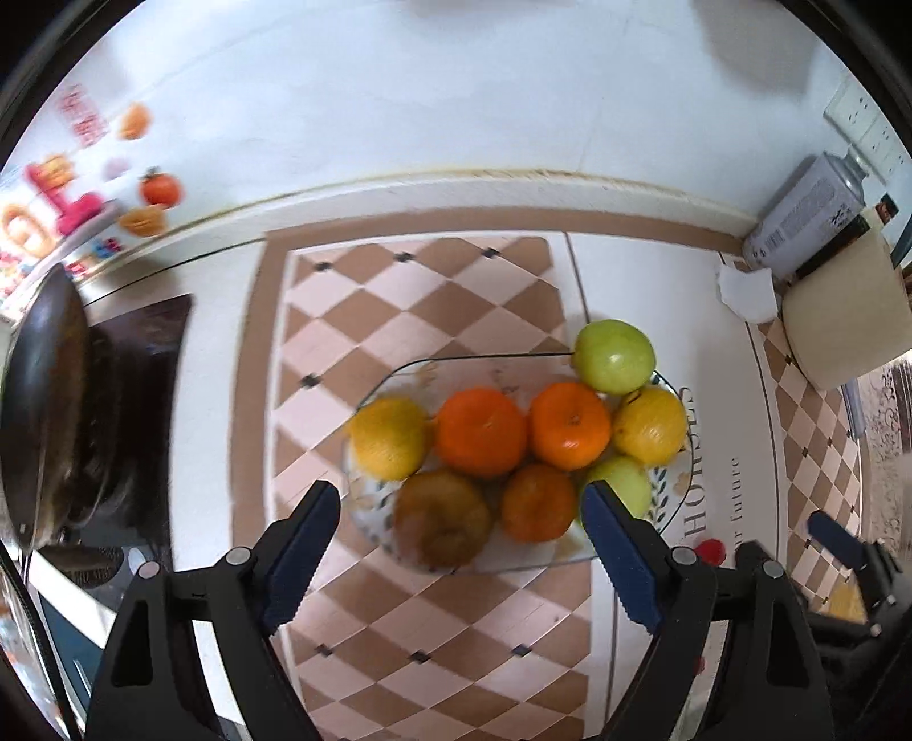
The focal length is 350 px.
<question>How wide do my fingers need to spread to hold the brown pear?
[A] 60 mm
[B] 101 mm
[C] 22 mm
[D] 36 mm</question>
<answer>[A]</answer>
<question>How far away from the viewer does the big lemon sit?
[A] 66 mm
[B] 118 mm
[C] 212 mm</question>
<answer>[C]</answer>
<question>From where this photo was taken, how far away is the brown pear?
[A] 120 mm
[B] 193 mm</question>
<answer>[B]</answer>
